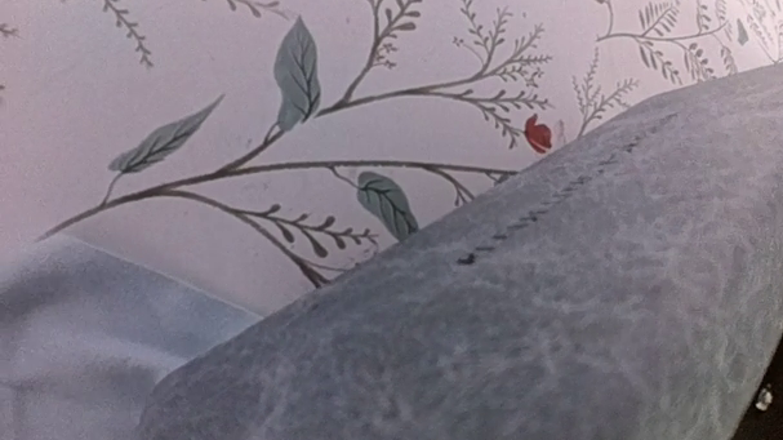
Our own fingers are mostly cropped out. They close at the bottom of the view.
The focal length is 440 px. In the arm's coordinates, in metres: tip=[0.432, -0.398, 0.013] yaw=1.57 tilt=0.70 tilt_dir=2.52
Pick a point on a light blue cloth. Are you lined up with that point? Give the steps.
Light blue cloth: pixel (96, 325)
Where the gripper would land if it went straight down: (394, 426)
Error right in the picture ≈ -0.068 m
Error up in the picture ≈ 0.027 m
Picture right, in the arm's axes = (cos(yaw), sin(yaw)) = (cos(1.57), sin(1.57)) = (0.001, 1.000)
Picture up, in the arm's axes = (-sin(yaw), cos(yaw)) = (-1.000, 0.001)
Move = error right · picture right + error up · picture up = -0.068 · (0.001, 1.000) + 0.027 · (-1.000, 0.001) = (-0.027, -0.068) m
Goal = tip + move = (0.432, -0.398) + (-0.027, -0.068) = (0.405, -0.466) m
Length of the move = √((-0.027)² + (-0.068)²) = 0.073 m
Lined up (within 0.02 m)? 0.073 ≥ 0.02, so no
